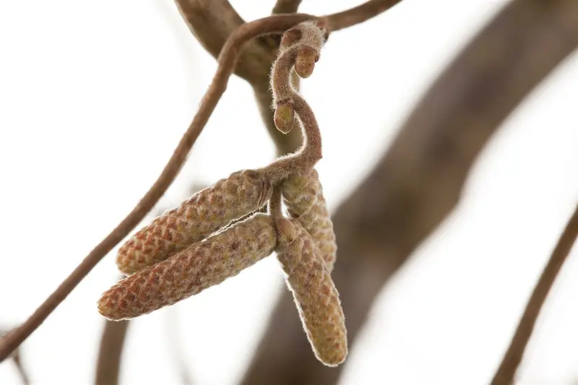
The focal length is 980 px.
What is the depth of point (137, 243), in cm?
12.8
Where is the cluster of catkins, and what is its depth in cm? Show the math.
Location: (243, 244)
Edges: (136, 316), (324, 30)
Size in pixels = √((324 − 136)² + (316 − 30)²) = 342 px
Real size ≈ 4.5 cm
Depth = focal length × real size ÷ size in pixels = 980 × 4.5 ÷ 342 = 12.9 cm
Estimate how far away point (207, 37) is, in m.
0.147
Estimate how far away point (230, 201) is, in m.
0.129
